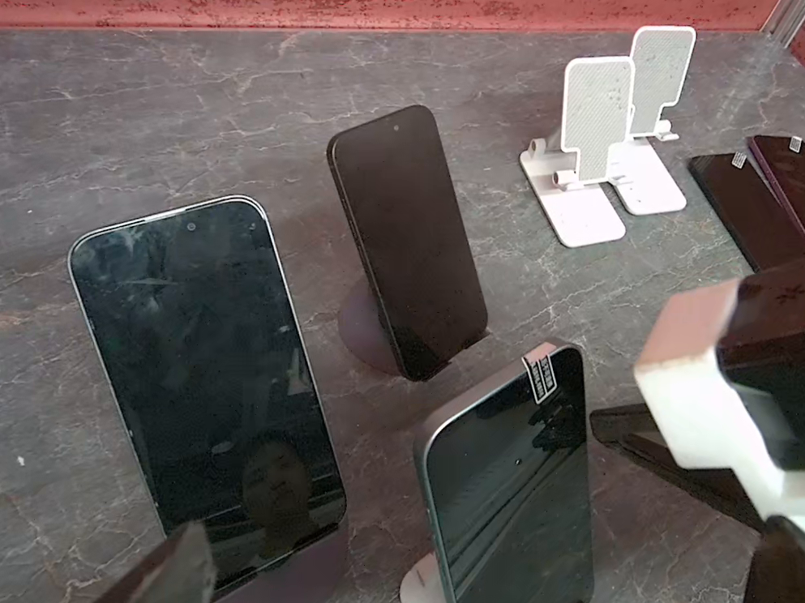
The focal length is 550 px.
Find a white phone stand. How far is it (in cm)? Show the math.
Pixel: (578, 175)
Opposite edges: (569, 246), (581, 58)
Span in the image = sqrt((581 - 569)^2 + (246 - 58)^2) = 188 px
True span: about 14.5 cm
Depth = focal length * true span / span in the image = 550 * 14.5 / 188 = 42.4 cm
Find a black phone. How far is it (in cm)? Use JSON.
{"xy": [502, 446], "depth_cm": 19.1}
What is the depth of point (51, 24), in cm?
52.7
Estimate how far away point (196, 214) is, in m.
0.217
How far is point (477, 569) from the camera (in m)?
0.202
